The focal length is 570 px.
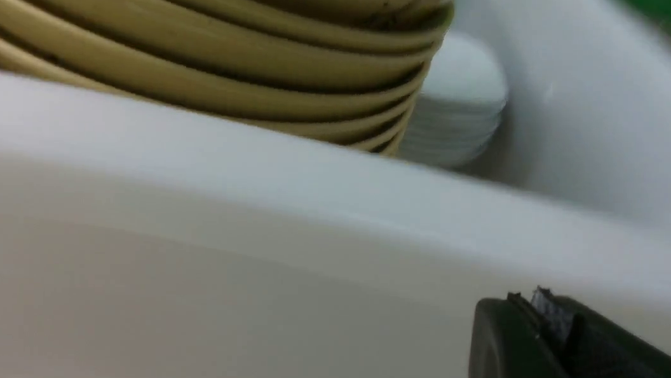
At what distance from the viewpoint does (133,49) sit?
16.9 centimetres

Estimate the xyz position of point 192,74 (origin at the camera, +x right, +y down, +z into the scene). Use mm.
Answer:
(-43, -35, 172)

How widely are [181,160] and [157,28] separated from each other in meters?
0.053

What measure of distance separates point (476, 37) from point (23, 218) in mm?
465

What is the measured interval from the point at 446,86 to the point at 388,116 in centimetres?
22.5

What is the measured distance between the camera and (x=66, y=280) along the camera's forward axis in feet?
0.512

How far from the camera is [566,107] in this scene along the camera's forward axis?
1.202 ft

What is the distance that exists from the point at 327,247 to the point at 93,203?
57 millimetres

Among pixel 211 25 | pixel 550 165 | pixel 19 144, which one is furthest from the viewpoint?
pixel 550 165

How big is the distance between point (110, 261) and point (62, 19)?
0.075 metres

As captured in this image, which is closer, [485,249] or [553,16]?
[485,249]

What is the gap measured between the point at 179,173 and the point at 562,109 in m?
0.303

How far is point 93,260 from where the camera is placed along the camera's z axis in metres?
0.149

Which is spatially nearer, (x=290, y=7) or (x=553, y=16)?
(x=290, y=7)

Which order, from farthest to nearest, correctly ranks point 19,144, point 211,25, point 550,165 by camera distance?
point 550,165, point 211,25, point 19,144

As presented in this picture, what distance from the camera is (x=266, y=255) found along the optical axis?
14.6 centimetres

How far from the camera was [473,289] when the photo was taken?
0.153 m

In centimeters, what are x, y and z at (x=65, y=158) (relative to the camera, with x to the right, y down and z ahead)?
(-5.9, -0.7, 12.3)

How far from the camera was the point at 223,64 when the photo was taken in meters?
0.175

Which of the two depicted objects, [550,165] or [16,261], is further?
[550,165]

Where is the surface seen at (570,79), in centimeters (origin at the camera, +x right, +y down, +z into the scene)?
(14.9, -6.9, 37.5)

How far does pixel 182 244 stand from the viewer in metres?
0.143

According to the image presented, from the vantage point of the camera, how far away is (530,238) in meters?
0.157
